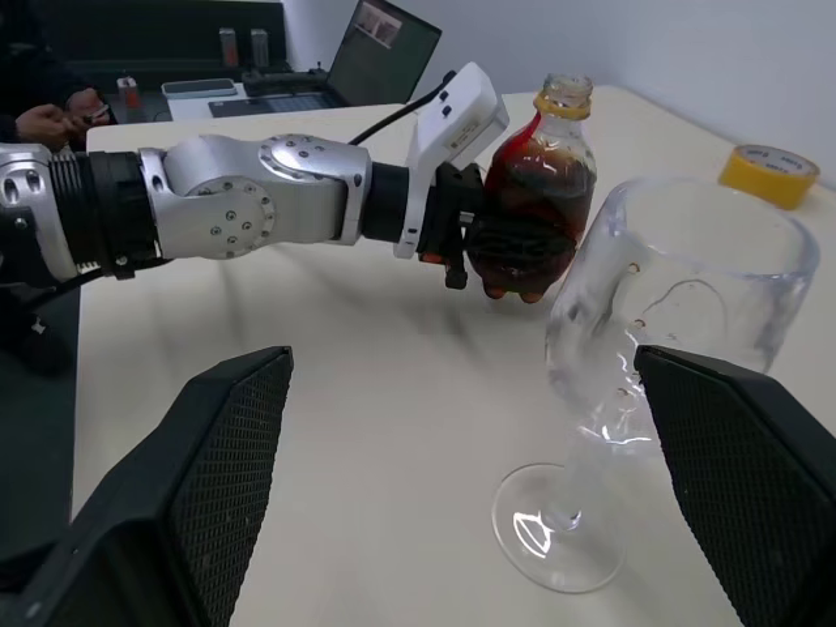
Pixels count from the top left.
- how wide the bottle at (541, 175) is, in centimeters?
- roughly 6.8 cm
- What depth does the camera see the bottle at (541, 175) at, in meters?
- roughly 0.312 m
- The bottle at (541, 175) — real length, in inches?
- roughly 5.5 in
